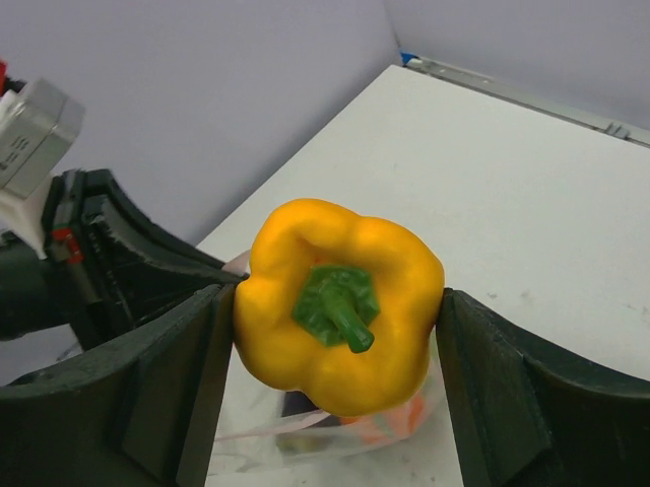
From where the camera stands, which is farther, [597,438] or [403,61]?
[403,61]

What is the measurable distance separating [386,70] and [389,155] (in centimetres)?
23.0

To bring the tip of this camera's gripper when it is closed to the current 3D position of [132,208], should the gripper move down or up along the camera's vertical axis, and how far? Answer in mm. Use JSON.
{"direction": "up", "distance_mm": 38}

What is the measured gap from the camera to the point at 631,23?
47.9 centimetres

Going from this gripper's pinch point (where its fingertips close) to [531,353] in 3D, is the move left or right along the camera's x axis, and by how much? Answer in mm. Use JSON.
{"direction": "right", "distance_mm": 38}

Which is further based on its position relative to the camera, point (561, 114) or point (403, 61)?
point (403, 61)

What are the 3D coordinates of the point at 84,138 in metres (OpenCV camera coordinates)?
(-0.326, -0.143, 0.610)

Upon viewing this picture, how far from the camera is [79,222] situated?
0.223m

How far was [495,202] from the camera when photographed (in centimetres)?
58.3

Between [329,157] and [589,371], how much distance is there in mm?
713

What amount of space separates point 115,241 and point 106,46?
1.494 feet

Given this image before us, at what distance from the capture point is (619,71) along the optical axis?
21.03 inches

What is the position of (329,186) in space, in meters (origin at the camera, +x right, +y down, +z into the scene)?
(0.009, -0.094, 0.728)

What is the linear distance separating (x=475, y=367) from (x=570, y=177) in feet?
1.795

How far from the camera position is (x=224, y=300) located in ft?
0.454

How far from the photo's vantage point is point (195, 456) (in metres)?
0.111

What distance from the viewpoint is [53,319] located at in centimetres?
24.9

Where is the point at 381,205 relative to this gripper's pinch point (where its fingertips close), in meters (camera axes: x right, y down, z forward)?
(0.082, -0.075, 0.510)

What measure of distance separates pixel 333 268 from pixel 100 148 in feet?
1.935

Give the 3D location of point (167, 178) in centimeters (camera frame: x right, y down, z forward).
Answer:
(-24.9, -10.4, 70.7)

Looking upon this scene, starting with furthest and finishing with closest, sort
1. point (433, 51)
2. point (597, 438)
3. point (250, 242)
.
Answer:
point (433, 51)
point (250, 242)
point (597, 438)

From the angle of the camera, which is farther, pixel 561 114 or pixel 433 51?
pixel 433 51

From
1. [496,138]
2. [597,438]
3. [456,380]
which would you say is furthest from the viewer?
[496,138]

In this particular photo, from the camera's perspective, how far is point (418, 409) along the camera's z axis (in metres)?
0.402

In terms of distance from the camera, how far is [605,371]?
0.253ft

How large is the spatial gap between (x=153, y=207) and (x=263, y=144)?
0.701 feet

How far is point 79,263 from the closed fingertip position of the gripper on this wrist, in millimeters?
147
